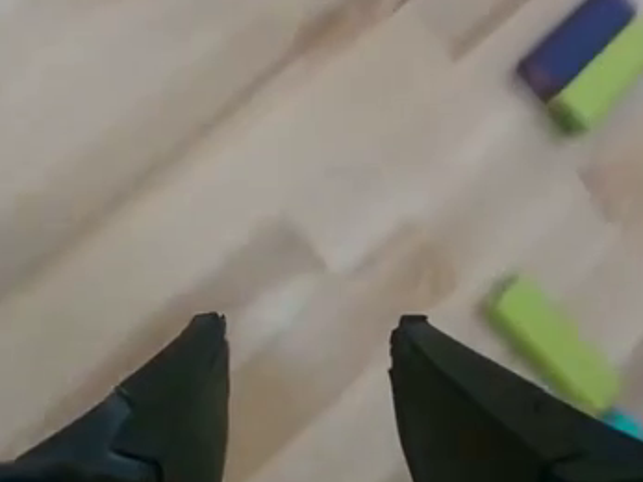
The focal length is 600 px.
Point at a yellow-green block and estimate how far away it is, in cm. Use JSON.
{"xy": [530, 319], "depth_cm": 30.0}
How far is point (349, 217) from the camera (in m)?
0.307
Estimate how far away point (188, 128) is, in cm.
30.0
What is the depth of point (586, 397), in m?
0.299
